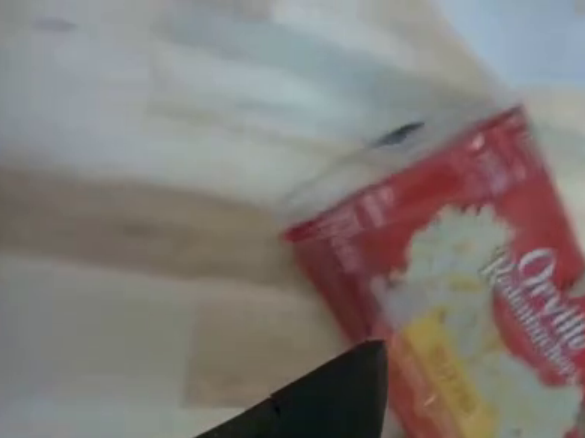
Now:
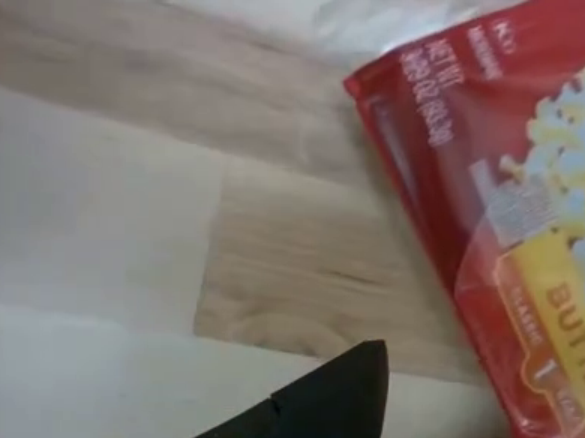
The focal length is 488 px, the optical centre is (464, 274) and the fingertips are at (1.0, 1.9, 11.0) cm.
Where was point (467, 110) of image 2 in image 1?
[365, 247]
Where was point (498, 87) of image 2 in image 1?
[385, 229]
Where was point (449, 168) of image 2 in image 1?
[357, 286]
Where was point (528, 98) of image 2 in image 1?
[405, 232]
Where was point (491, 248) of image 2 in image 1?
[388, 330]
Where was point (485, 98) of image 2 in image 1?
[376, 237]
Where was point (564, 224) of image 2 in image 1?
[436, 307]
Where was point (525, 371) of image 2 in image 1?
[416, 404]
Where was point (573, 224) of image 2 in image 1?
[442, 306]
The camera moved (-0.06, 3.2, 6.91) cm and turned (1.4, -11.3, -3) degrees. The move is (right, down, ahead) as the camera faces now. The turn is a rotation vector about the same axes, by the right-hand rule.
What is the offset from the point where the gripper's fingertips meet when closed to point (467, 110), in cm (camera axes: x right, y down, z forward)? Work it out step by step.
In image 1: (365, 247)
Lens distortion: small
With the camera's turn undone = (365, 247) rotated by (-1.4, 11.3, 3) degrees = (464, 257)
Disparity in y = 257 − 110 = 147 px
Pixels from centre = 257 − 274 = -17 px
Depth = (focal length × move down − pixels from centre × move ahead) / disparity = (488 × 3.2 − (-17) × 6.91) / 147 = (1561.6 − (-117.47)) / 147 = 1679.07 / 147 = 11.4 cm
Right of the camera = (x − centre x) × depth / focal length = (467 − 464) × 11.4 / 488 = 0.1 cm
Down from the camera = (y − centre y) × depth / focal length = (110 − 274) × 11.4 / 488 = -3.8 cm
Offset = (right, down, depth) − fingertips = (0.1, -3.8, 11.4) − (1.0, 1.9, 11.0) = (-0.9, -5.7, 0.4) cm
Is that point where the fingertips would close? no
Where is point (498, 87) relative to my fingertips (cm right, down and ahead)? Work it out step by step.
In image 1: (385, 229)
Lens distortion: small
With the camera's turn undone = (385, 229) rotated by (-1.4, 11.3, 3) degrees = (484, 240)
Disparity in y = 240 − 87 = 153 px
Pixels from centre = 240 − 274 = -34 px
Depth = (focal length × move down − pixels from centre × move ahead) / disparity = (488 × 3.2 − (-34) × 6.91) / 153 = (1561.6 − (-234.94)) / 153 = 1796.54 / 153 = 11.7 cm
Right of the camera = (x − centre x) × depth / focal length = (498 − 464) × 11.7 / 488 = 0.8 cm
Down from the camera = (y − centre y) × depth / focal length = (87 − 274) × 11.7 / 488 = -4.5 cm
Offset = (right, down, depth) − fingertips = (0.8, -4.5, 11.7) − (1.0, 1.9, 11.0) = (-0.2, -6.4, 0.7) cm
Is that point where the fingertips would close? no
